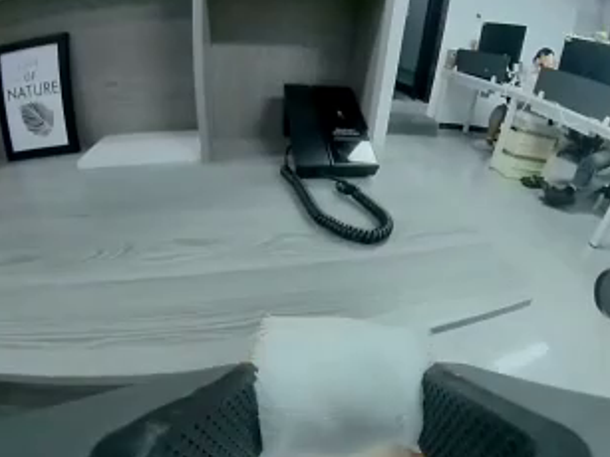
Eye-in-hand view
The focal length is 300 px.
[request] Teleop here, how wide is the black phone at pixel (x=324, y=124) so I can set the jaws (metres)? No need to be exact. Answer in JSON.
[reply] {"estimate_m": 0.12}
